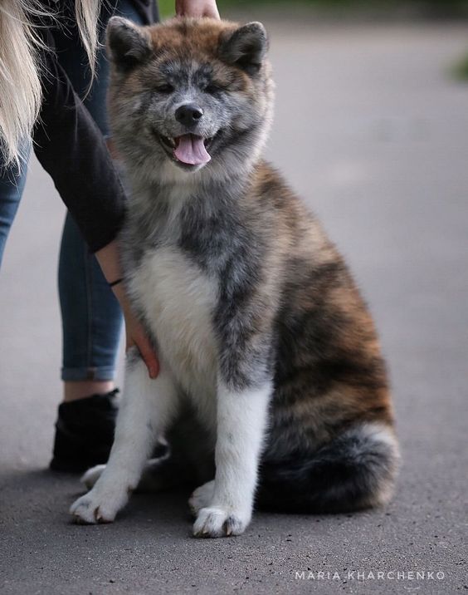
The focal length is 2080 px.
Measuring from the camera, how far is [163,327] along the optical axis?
6.48 m

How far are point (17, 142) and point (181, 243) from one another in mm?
591

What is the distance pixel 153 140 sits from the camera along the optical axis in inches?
251

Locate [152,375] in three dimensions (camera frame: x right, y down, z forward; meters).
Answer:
(-0.26, 0.25, 6.66)

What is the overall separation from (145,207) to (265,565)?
137 cm

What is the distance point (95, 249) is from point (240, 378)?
2.65 ft

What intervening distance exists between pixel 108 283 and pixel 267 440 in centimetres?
100

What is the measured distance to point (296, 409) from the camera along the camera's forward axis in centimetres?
675

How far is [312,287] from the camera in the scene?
22.0 feet

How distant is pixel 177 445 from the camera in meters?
7.20

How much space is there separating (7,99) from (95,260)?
4.81ft

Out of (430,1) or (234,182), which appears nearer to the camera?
(234,182)

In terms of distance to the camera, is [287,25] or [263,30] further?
[287,25]

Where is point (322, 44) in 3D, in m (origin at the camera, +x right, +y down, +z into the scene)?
(1.85, -5.29, 43.44)

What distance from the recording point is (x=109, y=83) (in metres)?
6.68

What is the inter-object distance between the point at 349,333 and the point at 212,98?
104cm

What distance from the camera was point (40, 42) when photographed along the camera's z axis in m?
6.41

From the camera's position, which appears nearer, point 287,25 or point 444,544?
point 444,544

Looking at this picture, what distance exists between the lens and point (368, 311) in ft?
23.5

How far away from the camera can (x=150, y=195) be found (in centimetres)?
662

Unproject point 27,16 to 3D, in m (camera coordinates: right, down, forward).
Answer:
(-0.64, -0.87, 6.41)
